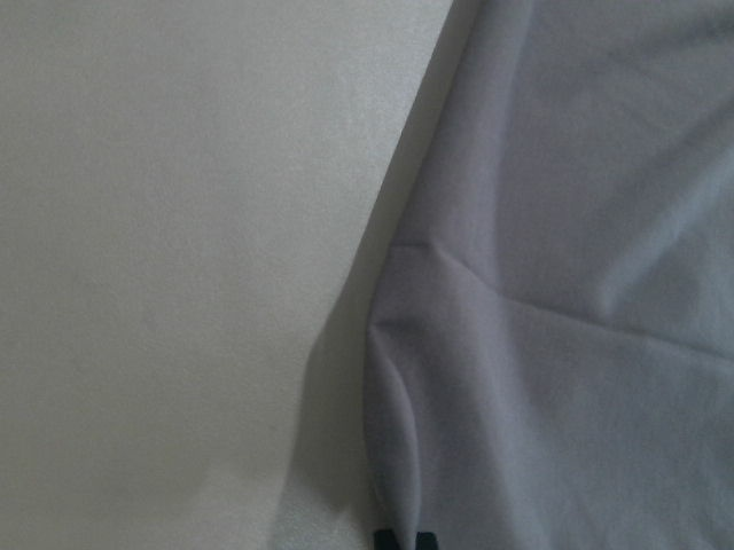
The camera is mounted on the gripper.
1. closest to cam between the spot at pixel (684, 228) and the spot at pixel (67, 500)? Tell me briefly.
The spot at pixel (67, 500) is closer to the camera.
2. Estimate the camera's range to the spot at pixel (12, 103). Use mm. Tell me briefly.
The depth is 141 mm.
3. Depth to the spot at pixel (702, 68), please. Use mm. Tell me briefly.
Looks like 257 mm.
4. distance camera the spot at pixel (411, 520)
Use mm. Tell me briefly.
Its depth is about 162 mm.
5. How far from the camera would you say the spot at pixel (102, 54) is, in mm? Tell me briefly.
It's roughly 151 mm from the lens.
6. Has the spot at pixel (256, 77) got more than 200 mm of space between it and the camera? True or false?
false
